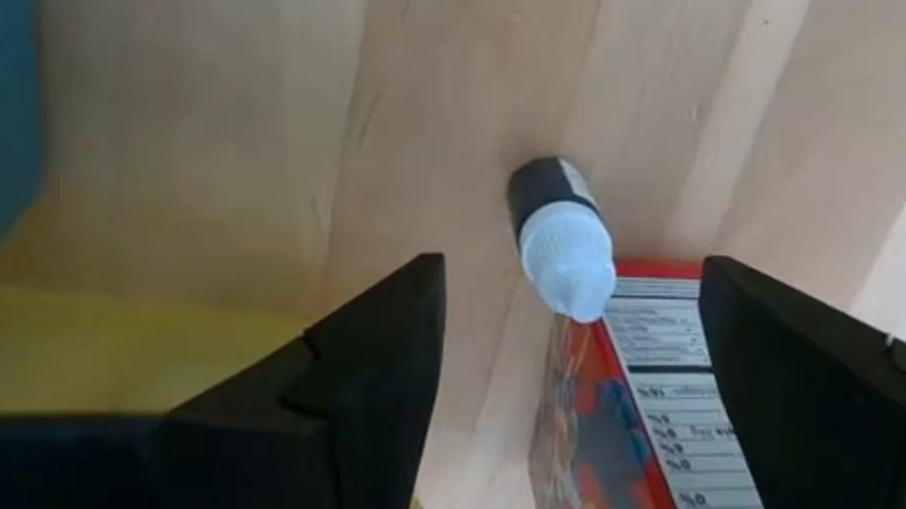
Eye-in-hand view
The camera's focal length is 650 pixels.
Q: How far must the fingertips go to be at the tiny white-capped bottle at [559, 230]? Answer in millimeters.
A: 16 mm
